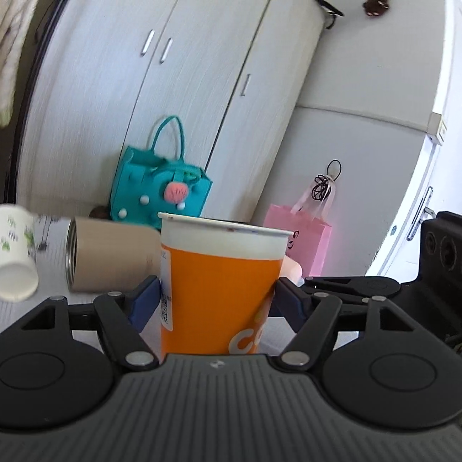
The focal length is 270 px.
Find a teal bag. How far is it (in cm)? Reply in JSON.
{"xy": [150, 185], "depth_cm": 74.9}
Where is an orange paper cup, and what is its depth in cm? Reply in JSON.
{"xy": [219, 269], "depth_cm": 12.3}
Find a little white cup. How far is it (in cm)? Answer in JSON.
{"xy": [5, 233], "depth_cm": 19.3}
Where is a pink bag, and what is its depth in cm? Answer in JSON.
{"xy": [304, 219], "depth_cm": 96.2}
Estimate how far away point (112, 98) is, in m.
0.75
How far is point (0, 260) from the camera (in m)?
0.17
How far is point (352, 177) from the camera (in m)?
0.88
